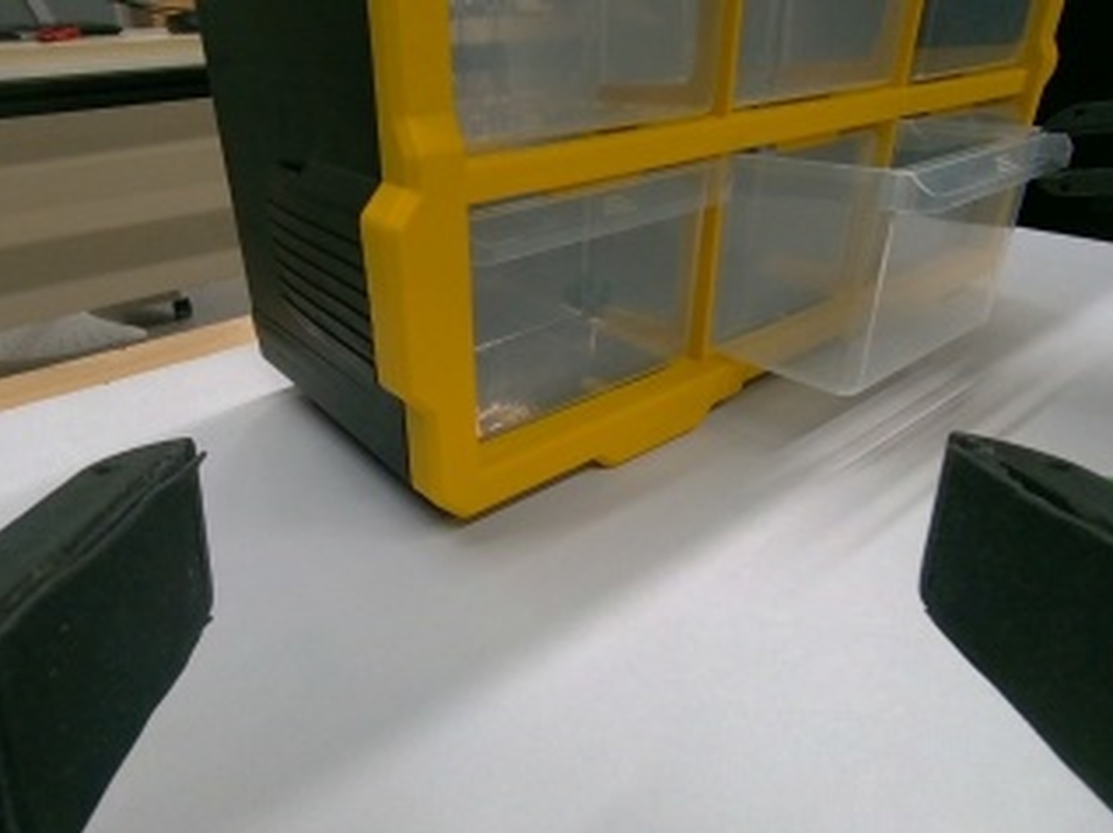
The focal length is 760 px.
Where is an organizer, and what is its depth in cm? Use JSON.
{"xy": [600, 204], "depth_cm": 24.3}
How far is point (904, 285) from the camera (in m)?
0.261
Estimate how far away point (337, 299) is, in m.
0.256
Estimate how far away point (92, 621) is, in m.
0.068
